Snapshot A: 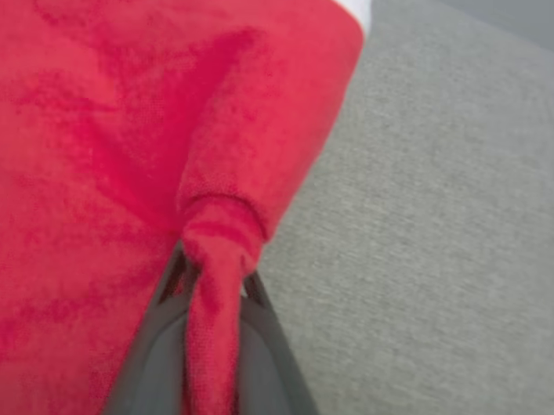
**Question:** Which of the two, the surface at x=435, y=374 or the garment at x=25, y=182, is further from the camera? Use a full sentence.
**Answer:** Checking the surface at x=435, y=374 against the garment at x=25, y=182, the farther from the camera turns out to be the surface at x=435, y=374.

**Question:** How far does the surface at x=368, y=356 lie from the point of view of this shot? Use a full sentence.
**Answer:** Measured from the camera, the surface at x=368, y=356 is 14 cm away.

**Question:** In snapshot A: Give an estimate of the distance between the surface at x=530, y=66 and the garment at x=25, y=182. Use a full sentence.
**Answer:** The surface at x=530, y=66 and the garment at x=25, y=182 are 26 cm apart.

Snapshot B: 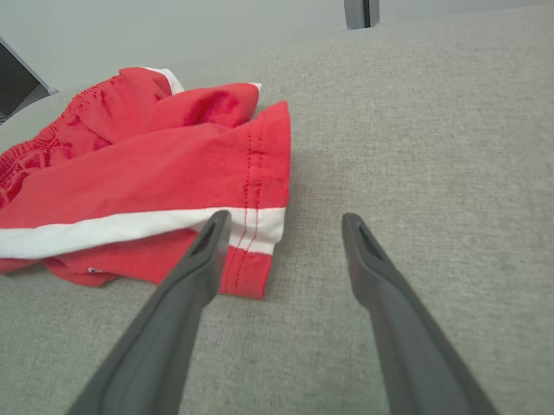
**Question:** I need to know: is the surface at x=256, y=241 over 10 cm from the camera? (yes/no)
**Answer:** Yes

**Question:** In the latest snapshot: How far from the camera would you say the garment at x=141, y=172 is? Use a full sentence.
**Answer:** The z-distance from the camera to the garment at x=141, y=172 is 15 cm.

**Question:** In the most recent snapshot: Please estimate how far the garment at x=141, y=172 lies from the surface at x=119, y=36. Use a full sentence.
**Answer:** The distance from the garment at x=141, y=172 to the surface at x=119, y=36 is 77 cm.

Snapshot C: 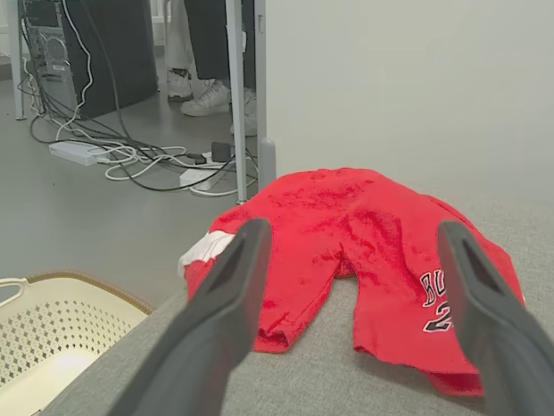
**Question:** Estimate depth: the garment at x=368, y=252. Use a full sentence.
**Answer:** The garment at x=368, y=252 lies at roughly 33 cm from the camera.

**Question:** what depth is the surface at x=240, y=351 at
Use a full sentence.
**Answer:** The depth of the surface at x=240, y=351 is 8 cm.

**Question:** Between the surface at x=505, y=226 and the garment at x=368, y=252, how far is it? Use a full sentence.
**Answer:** A straight line from the garment at x=368, y=252 to the surface at x=505, y=226 would be 17 cm long.

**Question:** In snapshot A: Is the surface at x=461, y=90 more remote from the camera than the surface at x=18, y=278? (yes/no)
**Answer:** Yes

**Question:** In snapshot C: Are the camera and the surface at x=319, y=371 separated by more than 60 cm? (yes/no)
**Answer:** No

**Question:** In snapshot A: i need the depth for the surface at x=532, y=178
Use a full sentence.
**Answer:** The surface at x=532, y=178 lies at roughly 20 cm from the camera.

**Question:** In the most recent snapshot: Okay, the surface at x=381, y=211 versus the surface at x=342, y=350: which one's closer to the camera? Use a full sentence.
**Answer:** Comparing how far the surface at x=381, y=211 and the surface at x=342, y=350 are from the camera, the nearer is the surface at x=342, y=350.

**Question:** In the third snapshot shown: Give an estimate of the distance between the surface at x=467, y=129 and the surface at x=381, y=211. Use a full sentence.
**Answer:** The Euclidean distance from the surface at x=467, y=129 to the surface at x=381, y=211 measures 34 cm.

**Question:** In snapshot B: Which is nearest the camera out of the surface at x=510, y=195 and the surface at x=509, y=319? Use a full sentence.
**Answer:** Checking the surface at x=510, y=195 against the surface at x=509, y=319, the one with less depth is the surface at x=509, y=319.

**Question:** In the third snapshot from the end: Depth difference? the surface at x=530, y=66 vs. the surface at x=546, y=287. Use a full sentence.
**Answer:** The extra depth of the surface at x=530, y=66 over the surface at x=546, y=287 is 6 cm.

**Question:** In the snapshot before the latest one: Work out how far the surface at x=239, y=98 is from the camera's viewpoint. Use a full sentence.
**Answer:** Measured from the camera, the surface at x=239, y=98 is 19 cm away.

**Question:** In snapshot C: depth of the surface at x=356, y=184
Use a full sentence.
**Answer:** The distance from the camera to the surface at x=356, y=184 is 40 cm.

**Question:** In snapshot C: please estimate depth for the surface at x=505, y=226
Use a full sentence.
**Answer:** In camera coordinates, the surface at x=505, y=226 has a depth of 40 cm.

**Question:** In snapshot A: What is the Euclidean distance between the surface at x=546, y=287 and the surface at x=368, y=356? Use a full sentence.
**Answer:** The real-world distance between the surface at x=546, y=287 and the surface at x=368, y=356 is approximately 9 cm.

